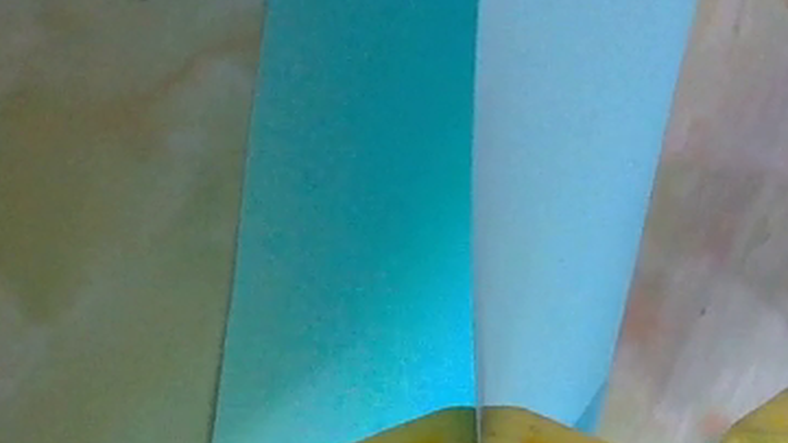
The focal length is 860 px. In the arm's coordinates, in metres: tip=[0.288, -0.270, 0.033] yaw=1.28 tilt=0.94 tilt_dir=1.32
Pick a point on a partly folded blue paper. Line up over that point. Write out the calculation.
Partly folded blue paper: pixel (363, 112)
Where the gripper would land: (344, 324)
Offset right in the image ≈ 0.005 m
Offset up in the image ≈ 0.028 m
Image right, in the arm's axes = (cos(yaw), sin(yaw)) = (cos(1.28), sin(1.28)) = (0.287, 0.958)
Image up, in the arm's axes = (-sin(yaw), cos(yaw)) = (-0.958, 0.287)
Move = offset right · image right + offset up · image up = 0.005 · (0.287, 0.958) + 0.028 · (-0.958, 0.287) = (-0.025, 0.013) m
Goal = tip + move = (0.288, -0.270) + (-0.025, 0.013) = (0.263, -0.257) m
Distance to move = √((-0.025)² + 0.013²) = 0.028 m
Lined up before moving (within 0.02 m)? 0.028 ≥ 0.02, so no
